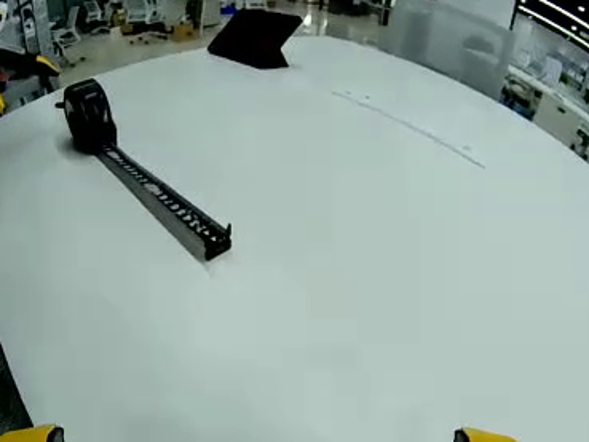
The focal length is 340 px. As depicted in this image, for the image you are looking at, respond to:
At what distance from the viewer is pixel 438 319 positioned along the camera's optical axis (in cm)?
21.9

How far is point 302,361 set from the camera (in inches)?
7.36

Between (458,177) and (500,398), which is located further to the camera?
(458,177)

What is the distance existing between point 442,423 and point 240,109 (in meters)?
0.417

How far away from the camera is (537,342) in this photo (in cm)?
21.1

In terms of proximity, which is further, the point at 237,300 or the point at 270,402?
the point at 237,300

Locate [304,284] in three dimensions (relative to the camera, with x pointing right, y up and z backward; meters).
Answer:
(0.007, -0.044, -0.230)

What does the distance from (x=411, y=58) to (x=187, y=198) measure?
3.619ft

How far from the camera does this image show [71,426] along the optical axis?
0.131 m

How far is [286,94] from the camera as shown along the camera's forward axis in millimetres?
488

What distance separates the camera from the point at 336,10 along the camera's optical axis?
196.18 inches

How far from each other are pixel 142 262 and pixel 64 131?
312mm

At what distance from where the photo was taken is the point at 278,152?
35.5 cm

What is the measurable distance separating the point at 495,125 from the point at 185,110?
54.6 centimetres

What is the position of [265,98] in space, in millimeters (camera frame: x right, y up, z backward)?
(-39, 182, -473)

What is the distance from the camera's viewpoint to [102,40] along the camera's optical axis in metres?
3.613

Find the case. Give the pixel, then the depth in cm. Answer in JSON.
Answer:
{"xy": [86, 115], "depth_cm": 32.9}

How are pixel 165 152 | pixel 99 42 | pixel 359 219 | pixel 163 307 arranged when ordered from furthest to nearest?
pixel 99 42 > pixel 165 152 > pixel 359 219 > pixel 163 307
